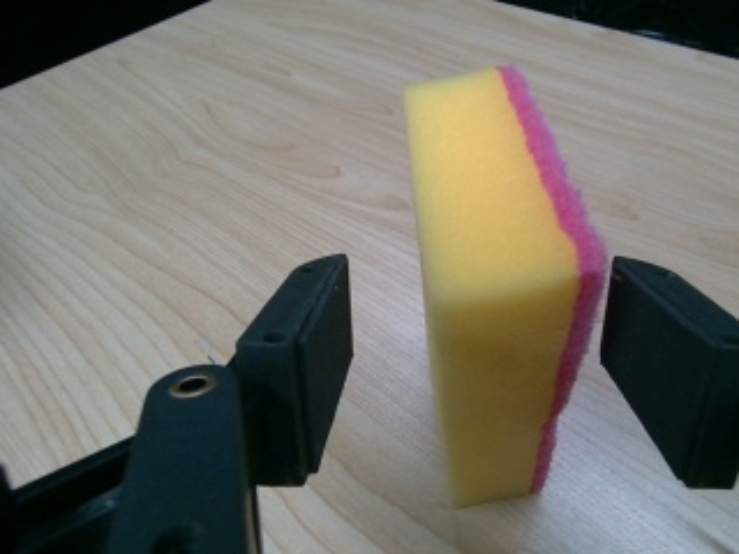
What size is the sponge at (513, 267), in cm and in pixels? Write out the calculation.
True size ≈ 12.0 cm
Endpoints: (494, 67), (535, 490)
Size in pixels = sqrt((535 - 494)^2 + (490 - 67)^2) = 425 px
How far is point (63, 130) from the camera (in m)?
0.33
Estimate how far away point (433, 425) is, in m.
0.18
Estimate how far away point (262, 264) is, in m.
0.24
